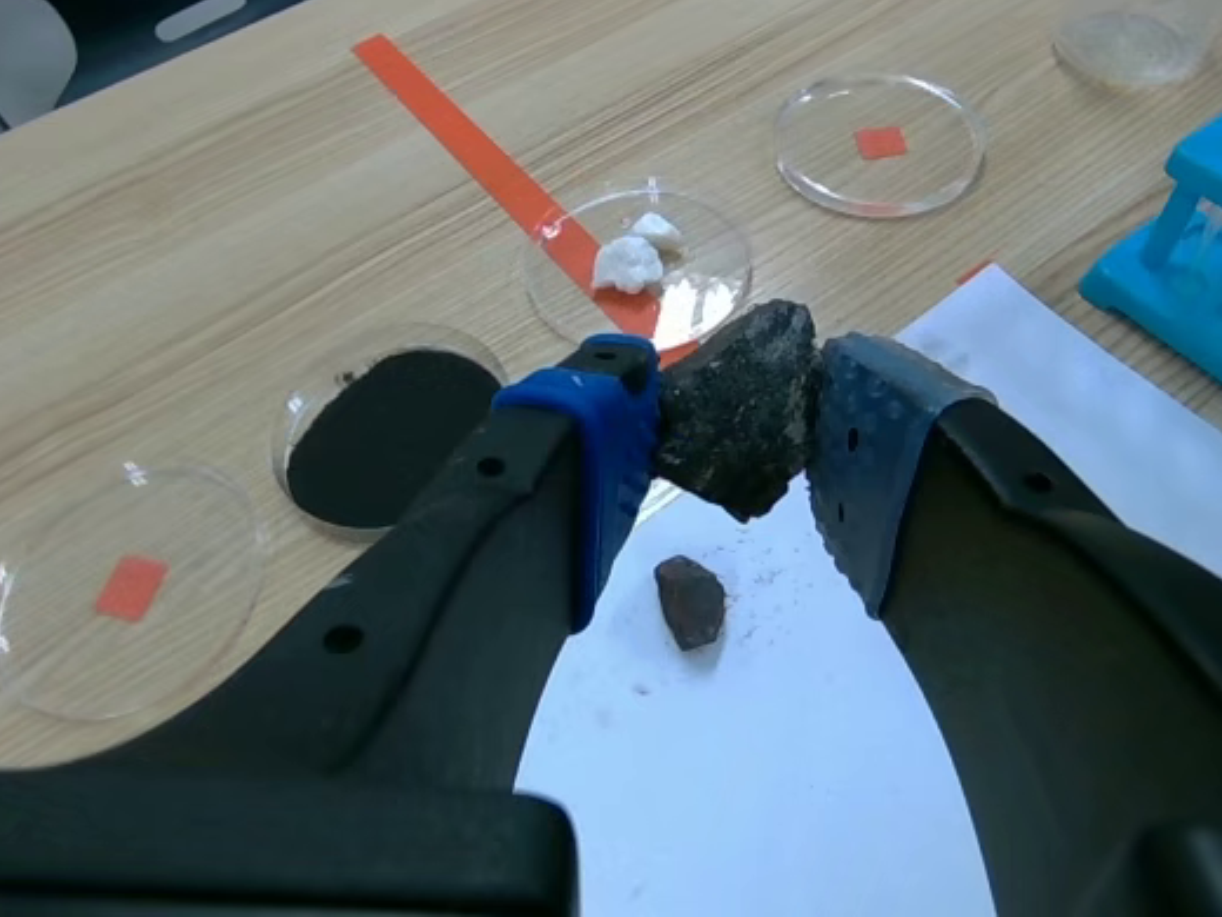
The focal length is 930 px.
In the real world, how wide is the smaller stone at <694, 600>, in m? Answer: Maybe 0.019 m.
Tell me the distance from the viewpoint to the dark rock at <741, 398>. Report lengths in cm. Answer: Roughly 14.7 cm from the viewpoint.
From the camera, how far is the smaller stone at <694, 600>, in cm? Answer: The depth is 27.2 cm.
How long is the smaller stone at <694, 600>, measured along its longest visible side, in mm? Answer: 27 mm or so.
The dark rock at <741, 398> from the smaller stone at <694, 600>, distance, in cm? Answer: About 13.9 cm, straight-line.
